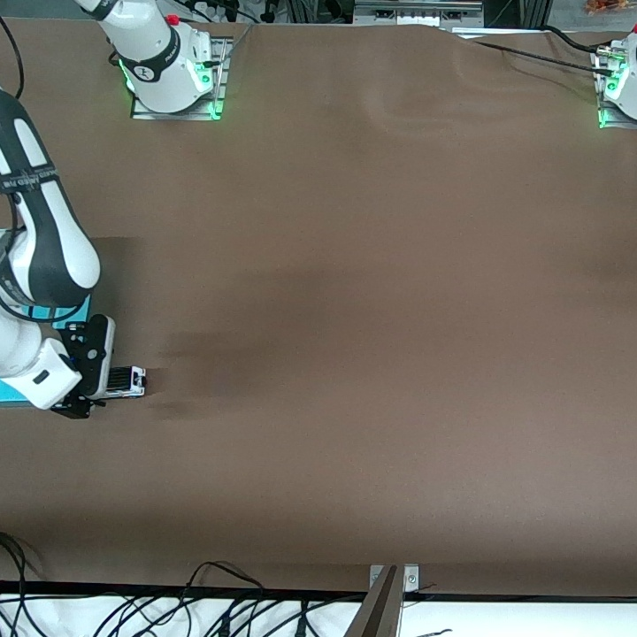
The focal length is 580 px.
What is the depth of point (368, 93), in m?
1.253
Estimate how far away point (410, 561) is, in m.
0.965
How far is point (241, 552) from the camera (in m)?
0.971
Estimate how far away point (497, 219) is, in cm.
117.0
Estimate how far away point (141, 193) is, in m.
1.196
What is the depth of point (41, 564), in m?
0.963
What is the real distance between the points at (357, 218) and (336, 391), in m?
0.358
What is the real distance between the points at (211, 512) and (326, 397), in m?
0.274
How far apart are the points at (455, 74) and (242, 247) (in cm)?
58.7
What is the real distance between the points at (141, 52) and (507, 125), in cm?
74.4
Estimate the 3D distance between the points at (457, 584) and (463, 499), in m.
0.135
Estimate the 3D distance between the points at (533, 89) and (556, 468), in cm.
79.8
